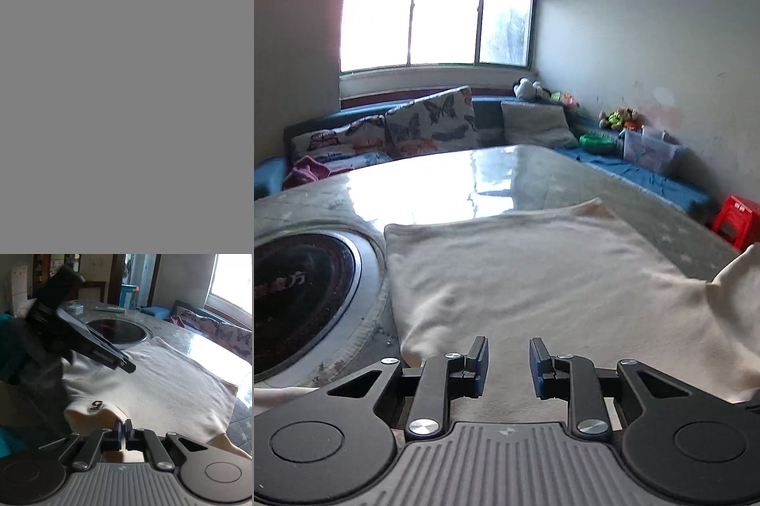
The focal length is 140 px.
[request] Taking the spot at pixel column 27, row 354 as the reference, how far behind it is the T-shirt at pixel column 161, row 385 in depth?
[reply] 111 millimeters
[request] depth of the spot at pixel column 61, row 424
[reply] 181 millimeters
[request] how far away is the small packet at pixel column 77, row 307 from the camera in this shot
[reply] 634 millimeters
[request] How far apart are the small packet at pixel column 77, row 307 and the small dark logo at pixel column 96, row 404 in real space, point to point?
[reply] 651 millimeters
[request] I want to know how far the remote at pixel column 111, row 309 is from the camera.
[reply] 671 millimeters
